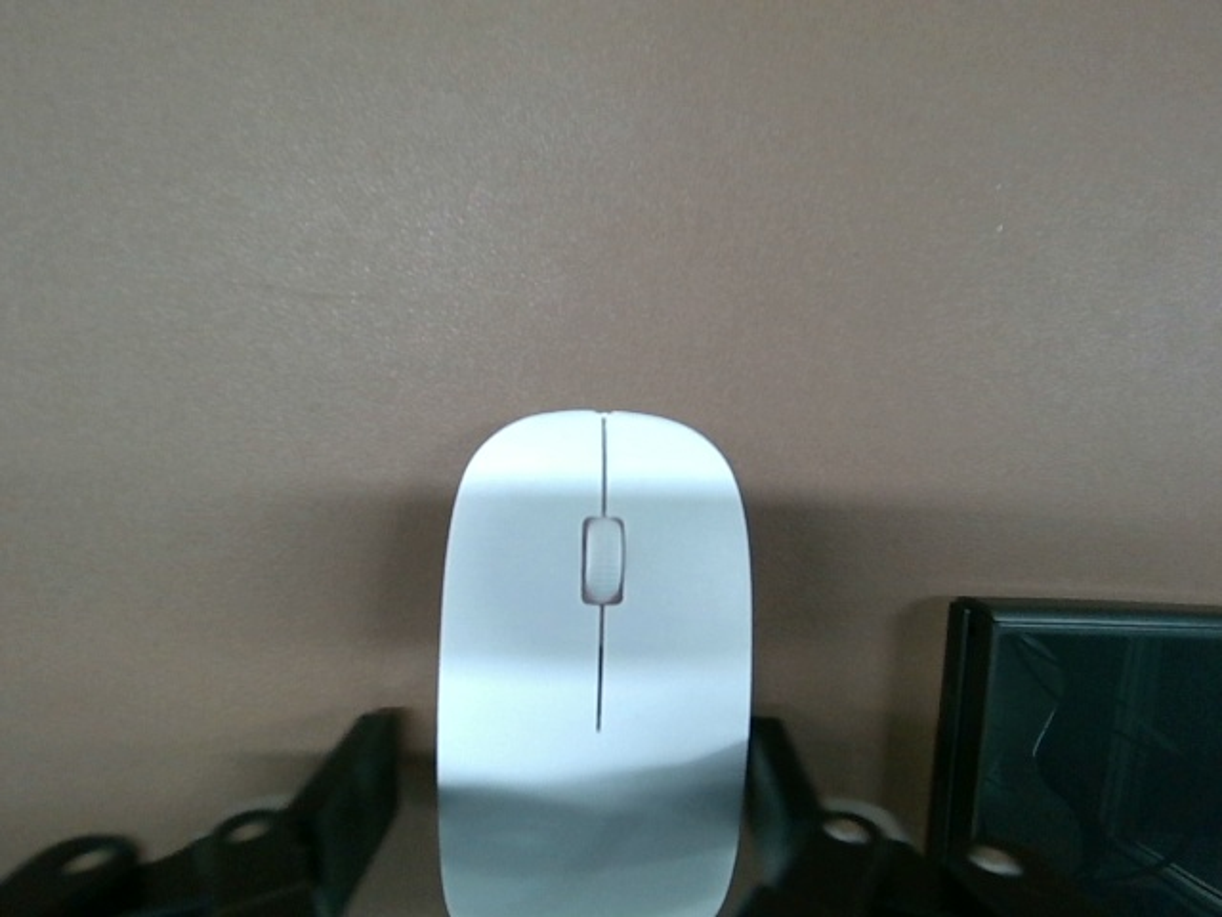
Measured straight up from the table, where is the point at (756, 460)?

Measured up from the table, the point at (756, 460) is at 0.0 centimetres.

